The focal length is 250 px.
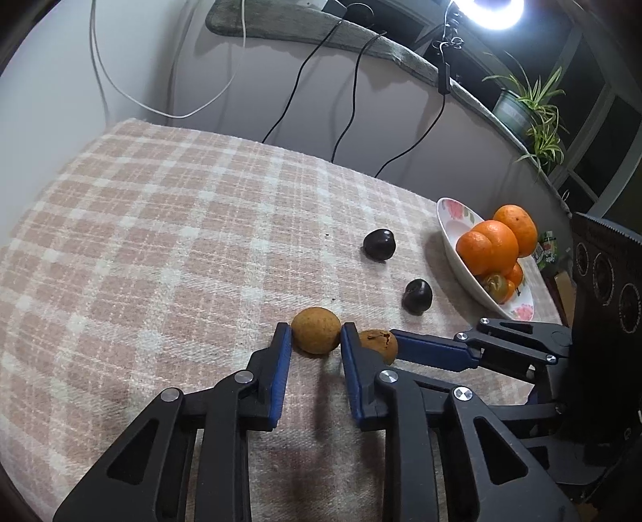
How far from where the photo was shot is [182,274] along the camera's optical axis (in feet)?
0.41

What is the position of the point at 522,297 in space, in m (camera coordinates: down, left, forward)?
(0.038, -0.255, 0.223)

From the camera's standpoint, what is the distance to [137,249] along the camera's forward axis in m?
0.12

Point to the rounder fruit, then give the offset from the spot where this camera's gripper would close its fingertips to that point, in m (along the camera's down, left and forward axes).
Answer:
(316, 330), offset (-0.004, 0.000, -0.012)

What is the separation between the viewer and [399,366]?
0.461ft

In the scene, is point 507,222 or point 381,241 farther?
point 507,222

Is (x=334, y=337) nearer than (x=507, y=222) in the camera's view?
Yes

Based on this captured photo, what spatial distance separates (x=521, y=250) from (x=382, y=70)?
13.96 inches

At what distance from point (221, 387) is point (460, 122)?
562 mm

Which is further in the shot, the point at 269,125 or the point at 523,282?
the point at 269,125

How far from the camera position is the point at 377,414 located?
6.6 centimetres

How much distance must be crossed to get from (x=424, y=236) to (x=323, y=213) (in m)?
0.12

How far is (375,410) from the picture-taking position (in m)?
0.07

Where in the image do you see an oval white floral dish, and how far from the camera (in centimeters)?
(450,225), 25.6 centimeters

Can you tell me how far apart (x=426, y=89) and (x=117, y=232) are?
49.6 centimetres

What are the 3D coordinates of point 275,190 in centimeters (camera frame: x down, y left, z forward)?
(-6.5, 3.4, 20.0)

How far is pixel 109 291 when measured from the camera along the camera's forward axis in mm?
99

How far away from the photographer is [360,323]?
152 mm

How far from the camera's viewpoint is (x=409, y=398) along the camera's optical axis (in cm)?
6.5

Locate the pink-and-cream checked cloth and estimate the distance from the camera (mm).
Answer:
(161, 225), 137 mm
